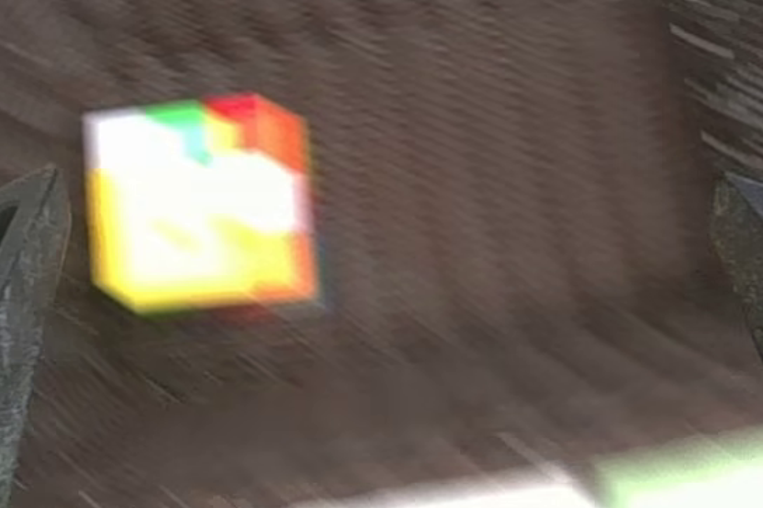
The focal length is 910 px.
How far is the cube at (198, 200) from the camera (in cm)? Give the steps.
True size ≈ 6.4 cm
Edges: (191, 102), (207, 308)
Apparent size = √((207 − 191)² + (308 − 102)²) = 207 px
Depth = focal length × true size / apparent size = 910 × 6.4 / 207 = 28.1 cm
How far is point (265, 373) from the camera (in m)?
0.323
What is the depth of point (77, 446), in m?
0.259
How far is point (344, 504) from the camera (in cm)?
23.0
